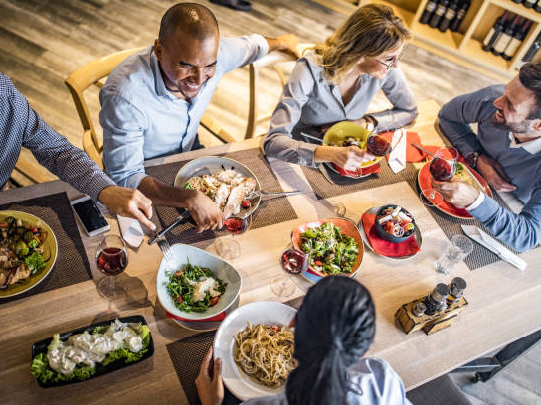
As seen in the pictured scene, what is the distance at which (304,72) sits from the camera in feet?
6.55

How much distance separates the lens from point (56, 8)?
3829 mm

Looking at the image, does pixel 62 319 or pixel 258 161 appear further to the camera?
pixel 258 161

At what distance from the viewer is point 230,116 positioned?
342cm

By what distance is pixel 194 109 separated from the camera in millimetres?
1918

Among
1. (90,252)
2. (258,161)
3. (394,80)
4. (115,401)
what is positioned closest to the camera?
(115,401)

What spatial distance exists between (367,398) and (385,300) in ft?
1.47

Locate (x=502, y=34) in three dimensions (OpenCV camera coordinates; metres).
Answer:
(2.19, -1.59, 4.04)

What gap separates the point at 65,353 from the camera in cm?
121

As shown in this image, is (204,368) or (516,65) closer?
(204,368)

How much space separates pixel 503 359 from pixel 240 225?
169 cm

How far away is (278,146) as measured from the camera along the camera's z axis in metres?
1.80

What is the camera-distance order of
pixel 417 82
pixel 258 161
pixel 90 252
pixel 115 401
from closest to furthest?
pixel 115 401
pixel 90 252
pixel 258 161
pixel 417 82

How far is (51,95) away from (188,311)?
2657mm

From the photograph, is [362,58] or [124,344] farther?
[362,58]

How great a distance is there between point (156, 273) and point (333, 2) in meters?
3.90

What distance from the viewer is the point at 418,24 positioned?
168 inches

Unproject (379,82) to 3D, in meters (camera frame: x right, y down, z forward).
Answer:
(0.55, -0.61, 2.15)

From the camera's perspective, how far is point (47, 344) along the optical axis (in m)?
1.23

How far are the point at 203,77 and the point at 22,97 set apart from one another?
70 cm

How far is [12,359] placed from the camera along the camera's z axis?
1.24m

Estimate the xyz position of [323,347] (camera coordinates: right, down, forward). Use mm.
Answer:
(110, 302, 877)

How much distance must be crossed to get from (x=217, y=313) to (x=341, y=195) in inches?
30.2
